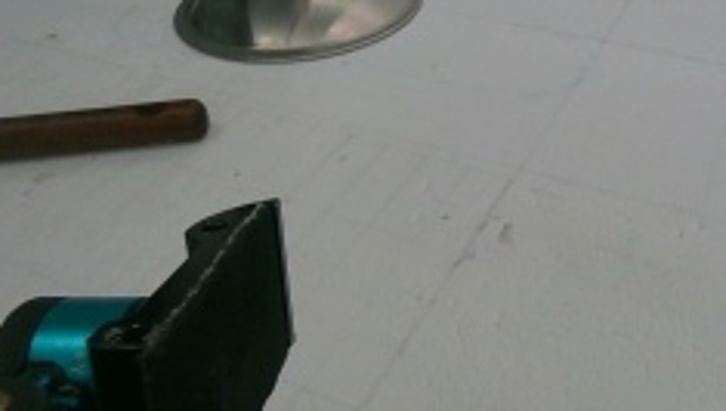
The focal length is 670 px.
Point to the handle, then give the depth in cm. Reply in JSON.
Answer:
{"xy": [44, 134], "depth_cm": 31.5}

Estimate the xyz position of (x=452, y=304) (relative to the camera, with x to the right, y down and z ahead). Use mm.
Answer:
(30, 33, 224)

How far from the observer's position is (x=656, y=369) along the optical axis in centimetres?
19.4

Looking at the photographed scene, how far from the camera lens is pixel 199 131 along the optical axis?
0.315 metres

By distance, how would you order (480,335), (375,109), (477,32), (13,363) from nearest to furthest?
(13,363)
(480,335)
(375,109)
(477,32)

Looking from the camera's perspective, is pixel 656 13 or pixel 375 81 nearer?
pixel 375 81

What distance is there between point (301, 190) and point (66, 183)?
10.2 cm

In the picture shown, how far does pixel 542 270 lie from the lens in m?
0.231

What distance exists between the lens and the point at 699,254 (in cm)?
22.5

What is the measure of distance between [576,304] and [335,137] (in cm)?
13.9

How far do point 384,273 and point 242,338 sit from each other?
0.153 meters

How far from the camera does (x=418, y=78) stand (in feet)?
1.115

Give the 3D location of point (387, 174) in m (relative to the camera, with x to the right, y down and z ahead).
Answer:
(0.011, -0.013, 0.282)

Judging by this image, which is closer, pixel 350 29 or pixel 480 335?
pixel 480 335

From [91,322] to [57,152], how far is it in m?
0.264

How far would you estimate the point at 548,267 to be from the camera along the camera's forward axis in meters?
0.231

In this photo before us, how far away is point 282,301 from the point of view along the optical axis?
0.104 meters

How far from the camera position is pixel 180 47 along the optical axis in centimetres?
39.4
